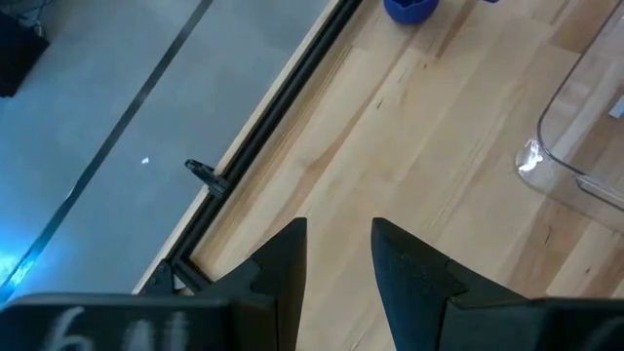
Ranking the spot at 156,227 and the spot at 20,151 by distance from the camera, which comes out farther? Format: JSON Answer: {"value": "spot at 20,151"}
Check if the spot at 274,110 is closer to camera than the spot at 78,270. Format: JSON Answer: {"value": true}
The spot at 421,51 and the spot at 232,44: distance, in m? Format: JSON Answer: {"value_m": 1.45}
